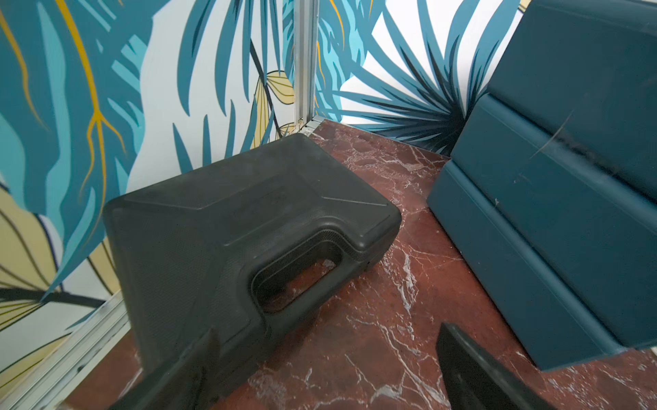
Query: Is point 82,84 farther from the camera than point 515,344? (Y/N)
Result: N
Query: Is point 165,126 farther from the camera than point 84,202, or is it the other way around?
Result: Point 165,126
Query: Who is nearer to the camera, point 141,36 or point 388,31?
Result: Point 141,36
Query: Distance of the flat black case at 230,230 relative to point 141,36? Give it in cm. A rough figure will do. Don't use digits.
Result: Eighteen centimetres
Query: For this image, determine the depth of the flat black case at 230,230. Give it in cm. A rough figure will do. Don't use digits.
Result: Twenty centimetres
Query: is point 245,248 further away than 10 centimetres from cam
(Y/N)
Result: Y
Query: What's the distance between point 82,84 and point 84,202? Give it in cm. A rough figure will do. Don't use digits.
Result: Ten centimetres
